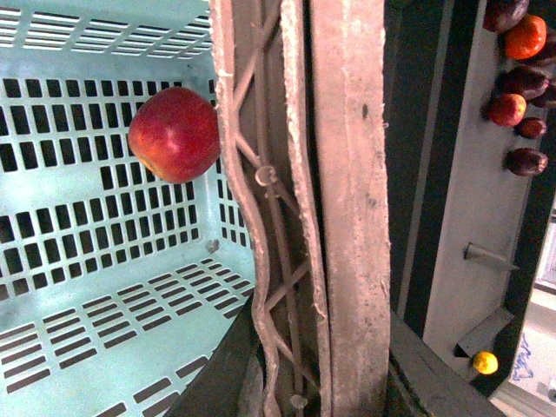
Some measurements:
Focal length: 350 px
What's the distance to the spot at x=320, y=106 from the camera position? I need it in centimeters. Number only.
6.5
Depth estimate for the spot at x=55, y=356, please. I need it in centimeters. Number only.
25.3
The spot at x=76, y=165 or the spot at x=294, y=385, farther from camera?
spot at x=76, y=165
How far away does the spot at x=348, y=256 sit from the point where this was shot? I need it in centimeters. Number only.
6.7
